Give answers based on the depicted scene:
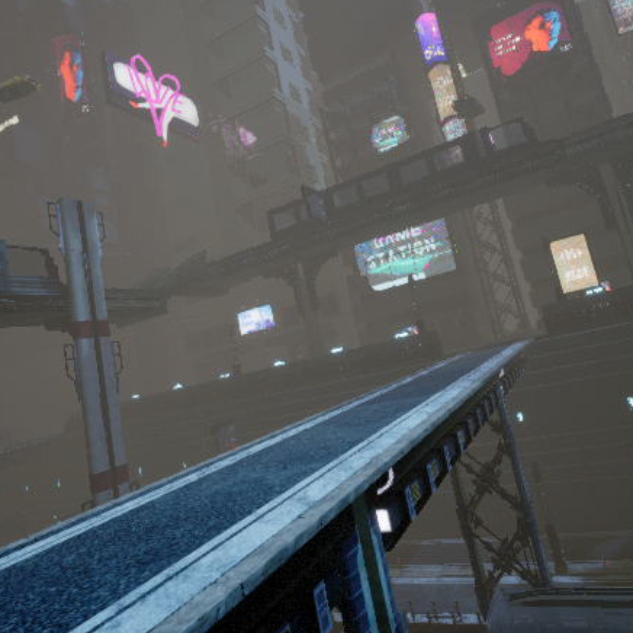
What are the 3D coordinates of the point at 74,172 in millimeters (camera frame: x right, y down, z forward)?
(-37804, -23190, 75878)

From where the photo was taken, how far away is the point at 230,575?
409 cm

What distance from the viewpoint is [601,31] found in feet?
213

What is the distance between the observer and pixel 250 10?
59.3 metres

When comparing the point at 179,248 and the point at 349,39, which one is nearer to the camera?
the point at 349,39

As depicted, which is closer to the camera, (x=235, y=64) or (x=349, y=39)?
(x=349, y=39)

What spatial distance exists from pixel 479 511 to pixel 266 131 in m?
49.3

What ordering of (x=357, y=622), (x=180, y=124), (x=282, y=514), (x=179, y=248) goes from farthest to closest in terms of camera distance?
(x=179, y=248), (x=180, y=124), (x=357, y=622), (x=282, y=514)

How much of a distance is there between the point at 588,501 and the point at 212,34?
224 ft

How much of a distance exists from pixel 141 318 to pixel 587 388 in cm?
3255

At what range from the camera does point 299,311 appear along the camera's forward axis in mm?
42956

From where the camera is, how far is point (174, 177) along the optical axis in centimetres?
6617

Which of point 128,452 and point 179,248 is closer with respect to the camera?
point 128,452

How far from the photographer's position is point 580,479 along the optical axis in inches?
1122

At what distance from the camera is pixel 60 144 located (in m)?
78.9

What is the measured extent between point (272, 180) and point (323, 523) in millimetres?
57446

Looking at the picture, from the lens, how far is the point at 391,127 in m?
43.5

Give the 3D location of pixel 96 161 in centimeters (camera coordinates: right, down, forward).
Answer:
(-3334, -2401, 7307)

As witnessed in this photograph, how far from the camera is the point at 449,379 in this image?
1587 centimetres

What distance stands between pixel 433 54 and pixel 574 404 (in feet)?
143

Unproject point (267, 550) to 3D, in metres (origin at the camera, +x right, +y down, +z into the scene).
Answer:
(-0.41, 2.06, 4.41)

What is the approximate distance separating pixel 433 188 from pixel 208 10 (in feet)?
168

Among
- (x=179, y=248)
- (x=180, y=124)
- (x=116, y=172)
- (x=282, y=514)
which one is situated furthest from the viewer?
(x=116, y=172)
